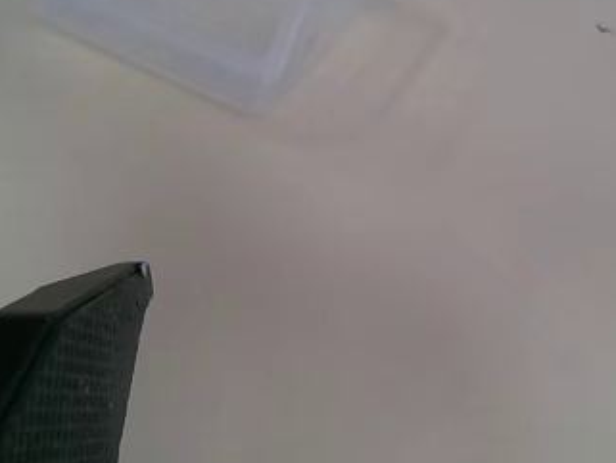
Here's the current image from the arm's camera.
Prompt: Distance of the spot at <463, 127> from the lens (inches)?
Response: approx. 10.4 inches

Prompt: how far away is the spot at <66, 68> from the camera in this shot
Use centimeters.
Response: approx. 24.6 centimeters

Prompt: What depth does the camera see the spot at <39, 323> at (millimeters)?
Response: approx. 75 millimeters

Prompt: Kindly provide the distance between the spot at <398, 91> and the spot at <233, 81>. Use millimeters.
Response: approx. 61 millimeters

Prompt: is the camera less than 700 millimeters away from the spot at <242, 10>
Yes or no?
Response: yes

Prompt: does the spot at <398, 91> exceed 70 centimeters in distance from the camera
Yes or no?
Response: no

